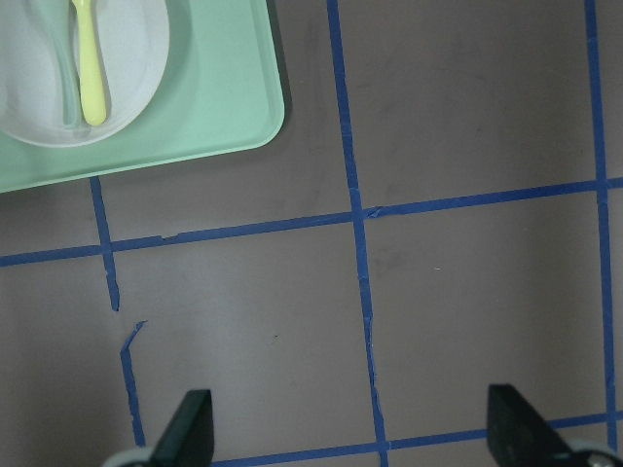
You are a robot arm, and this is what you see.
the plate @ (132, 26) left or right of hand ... left
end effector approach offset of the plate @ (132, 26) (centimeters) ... 27
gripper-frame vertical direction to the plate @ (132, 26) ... up
